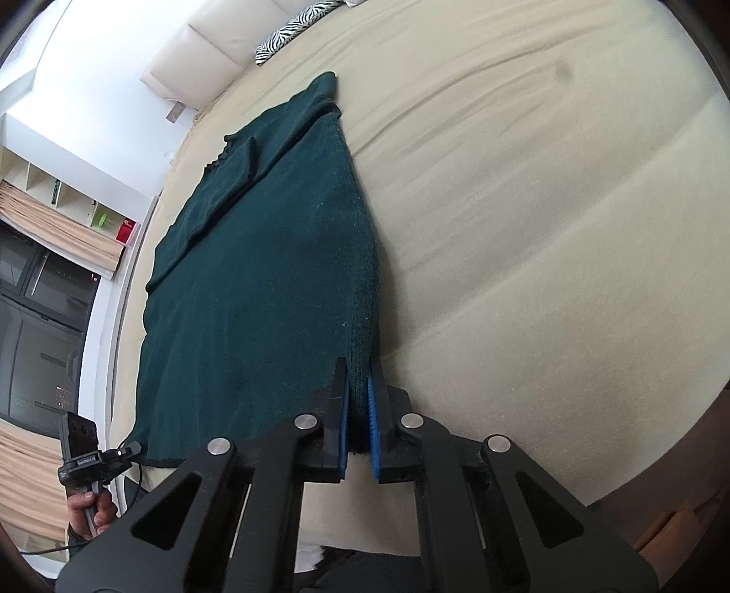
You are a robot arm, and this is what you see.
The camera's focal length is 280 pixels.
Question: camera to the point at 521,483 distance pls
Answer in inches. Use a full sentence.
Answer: The point at 521,483 has a depth from the camera of 2.1 in.

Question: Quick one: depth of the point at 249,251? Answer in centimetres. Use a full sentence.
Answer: The point at 249,251 is at a depth of 24.6 cm.

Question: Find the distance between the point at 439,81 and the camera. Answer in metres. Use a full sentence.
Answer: Relative to the camera, the point at 439,81 sits at a depth of 0.192 m.

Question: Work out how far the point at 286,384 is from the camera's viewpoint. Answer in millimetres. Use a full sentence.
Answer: The z-distance from the camera to the point at 286,384 is 155 mm.

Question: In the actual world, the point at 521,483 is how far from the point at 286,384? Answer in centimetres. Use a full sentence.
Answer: The real-world distance between the point at 521,483 and the point at 286,384 is approximately 13.2 cm.

